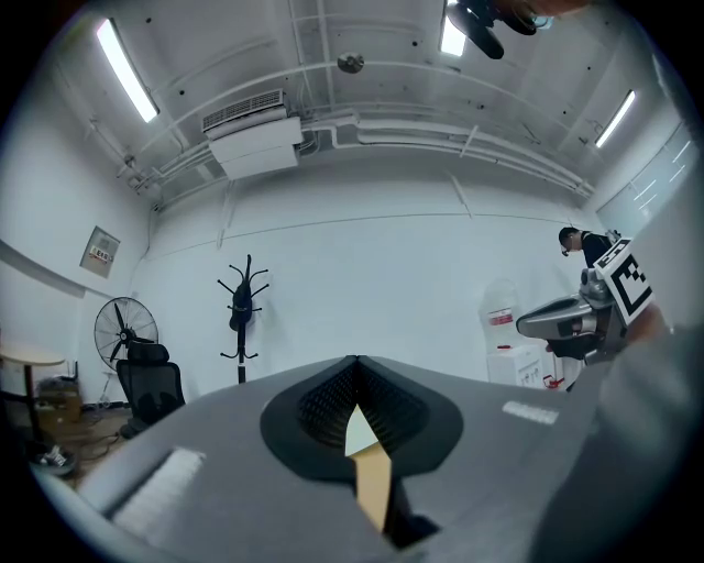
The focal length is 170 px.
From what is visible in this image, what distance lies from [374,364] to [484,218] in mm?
2020

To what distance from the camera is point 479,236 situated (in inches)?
53.19

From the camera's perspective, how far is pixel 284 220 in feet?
4.822

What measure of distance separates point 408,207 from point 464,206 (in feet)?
2.129

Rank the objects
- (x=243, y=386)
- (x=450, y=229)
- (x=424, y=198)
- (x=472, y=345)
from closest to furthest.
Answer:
1. (x=243, y=386)
2. (x=472, y=345)
3. (x=450, y=229)
4. (x=424, y=198)

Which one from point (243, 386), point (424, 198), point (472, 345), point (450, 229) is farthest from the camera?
point (424, 198)

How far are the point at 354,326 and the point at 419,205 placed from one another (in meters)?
1.279

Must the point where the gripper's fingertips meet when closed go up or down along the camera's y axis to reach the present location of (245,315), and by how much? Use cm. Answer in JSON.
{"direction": "down", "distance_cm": 18.9}

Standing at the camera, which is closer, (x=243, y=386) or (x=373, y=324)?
(x=243, y=386)

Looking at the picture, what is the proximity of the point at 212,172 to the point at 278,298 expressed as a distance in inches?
80.40

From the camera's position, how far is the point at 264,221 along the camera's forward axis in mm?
1480

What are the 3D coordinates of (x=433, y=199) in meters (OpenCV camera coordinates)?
(0.817, -0.802, 1.516)

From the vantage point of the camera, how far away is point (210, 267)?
52.12 inches

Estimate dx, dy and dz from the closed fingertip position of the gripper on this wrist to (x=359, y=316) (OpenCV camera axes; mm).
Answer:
(28, 218, 1038)

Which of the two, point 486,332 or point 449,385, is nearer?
point 449,385

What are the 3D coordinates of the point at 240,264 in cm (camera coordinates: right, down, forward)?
(-102.2, -11.9, 132.2)

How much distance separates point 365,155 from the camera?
181.4cm

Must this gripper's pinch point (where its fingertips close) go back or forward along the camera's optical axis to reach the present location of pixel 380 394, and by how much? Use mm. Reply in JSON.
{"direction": "back", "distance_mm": 27}

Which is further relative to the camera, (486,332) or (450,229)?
(450,229)

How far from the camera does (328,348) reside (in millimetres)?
1077

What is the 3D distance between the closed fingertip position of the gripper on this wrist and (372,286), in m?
1.117

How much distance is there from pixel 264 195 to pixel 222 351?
1.622m

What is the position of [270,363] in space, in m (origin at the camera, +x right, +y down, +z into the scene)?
(-0.602, 0.617, 1.040)

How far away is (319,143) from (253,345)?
2.072 metres

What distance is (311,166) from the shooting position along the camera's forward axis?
1769 millimetres

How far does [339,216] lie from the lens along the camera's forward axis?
57.41 inches

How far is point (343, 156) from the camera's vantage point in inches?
71.38
